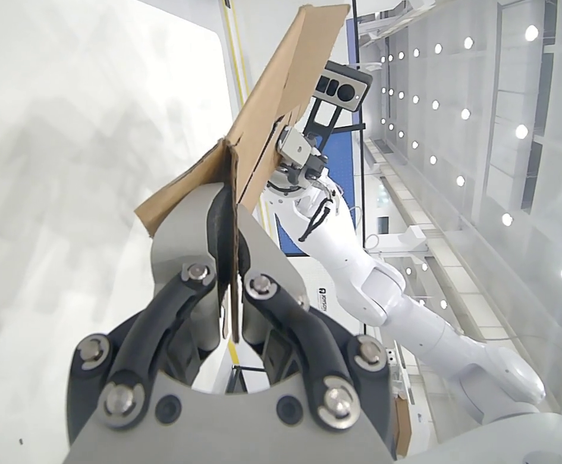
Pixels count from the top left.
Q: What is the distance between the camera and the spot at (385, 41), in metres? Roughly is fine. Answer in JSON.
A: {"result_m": 5.8}
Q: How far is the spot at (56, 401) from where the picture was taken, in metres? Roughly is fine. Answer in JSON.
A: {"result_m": 0.2}
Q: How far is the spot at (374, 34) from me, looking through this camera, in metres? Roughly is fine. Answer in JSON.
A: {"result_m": 5.2}
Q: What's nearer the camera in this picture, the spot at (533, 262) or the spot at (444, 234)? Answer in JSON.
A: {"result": "spot at (533, 262)"}
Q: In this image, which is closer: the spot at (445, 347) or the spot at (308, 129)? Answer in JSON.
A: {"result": "spot at (308, 129)"}
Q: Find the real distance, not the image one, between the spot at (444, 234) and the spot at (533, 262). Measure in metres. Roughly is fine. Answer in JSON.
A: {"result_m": 1.6}
